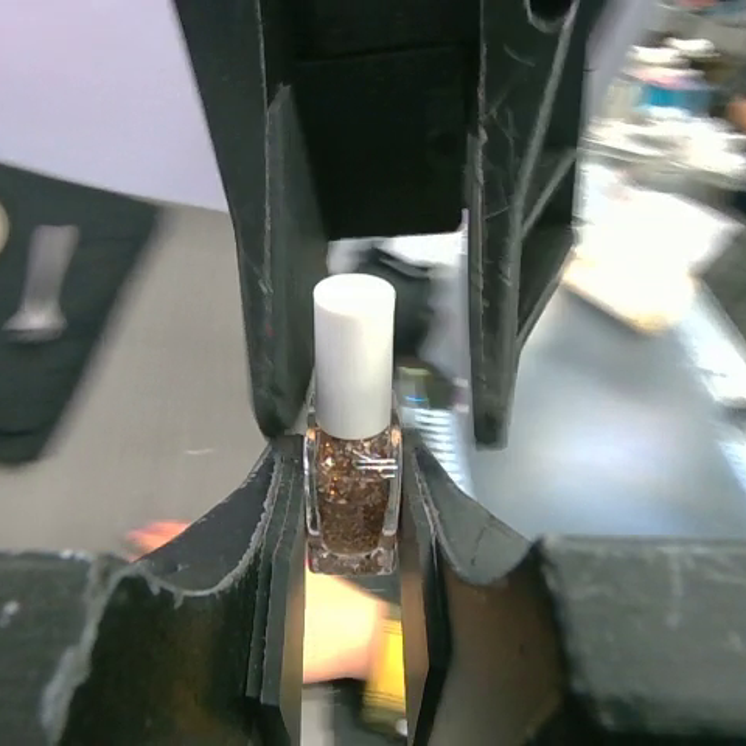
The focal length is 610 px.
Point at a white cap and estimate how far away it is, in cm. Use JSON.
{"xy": [353, 303], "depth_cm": 11.1}
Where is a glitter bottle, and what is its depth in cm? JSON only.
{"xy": [353, 451], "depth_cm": 12.4}
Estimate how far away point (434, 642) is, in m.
0.076
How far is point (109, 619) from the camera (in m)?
0.035
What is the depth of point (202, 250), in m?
0.664
